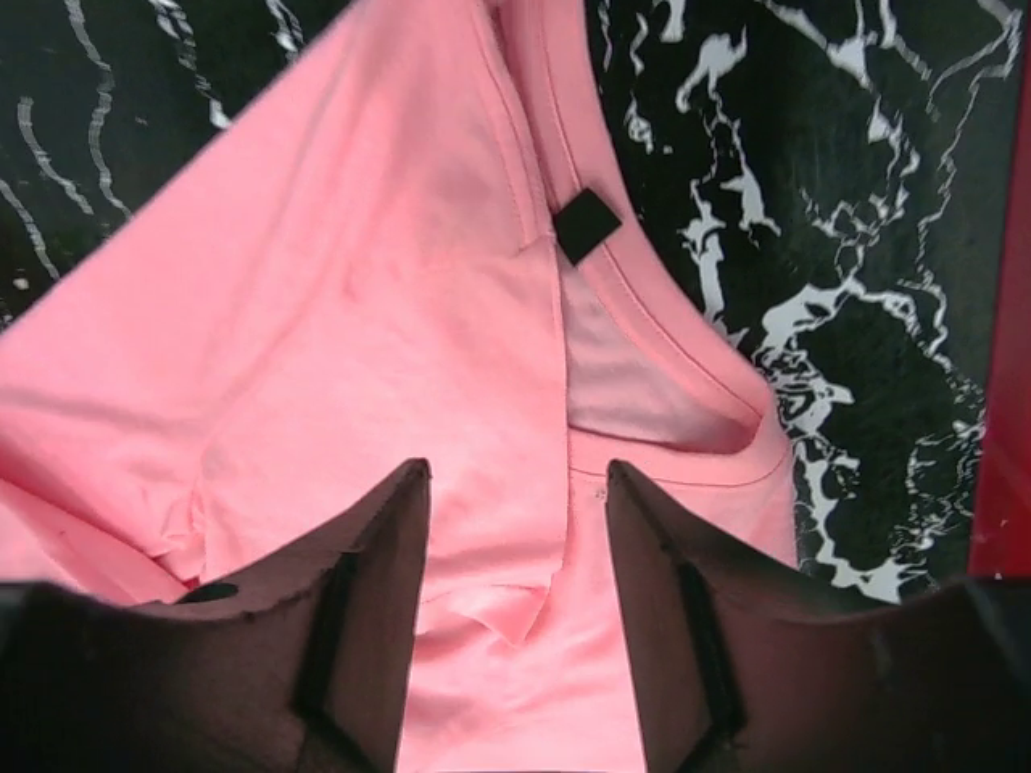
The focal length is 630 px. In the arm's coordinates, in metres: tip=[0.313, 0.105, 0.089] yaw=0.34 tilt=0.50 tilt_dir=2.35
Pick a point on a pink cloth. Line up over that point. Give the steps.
Pink cloth: pixel (345, 298)
Spot straight below the gripper: (566, 365)
Offset right in the picture ~ -0.077 m
Offset up in the picture ~ 0.020 m
Picture right, in the arm's axes = (cos(yaw), sin(yaw)) = (cos(0.34), sin(0.34)) = (0.943, 0.333)
Picture up, in the arm's axes = (-sin(yaw), cos(yaw)) = (-0.333, 0.943)
Move = offset right * picture right + offset up * picture up = -0.077 * (0.943, 0.333) + 0.020 * (-0.333, 0.943) = (-0.079, -0.007) m
New position = tip + move = (0.313, 0.105) + (-0.079, -0.007) = (0.234, 0.098) m
Distance to move = sqrt((-0.079)**2 + (-0.007)**2) = 0.079 m
Lined up to begin with (within 0.02 m)? 0.079 >= 0.02, so no
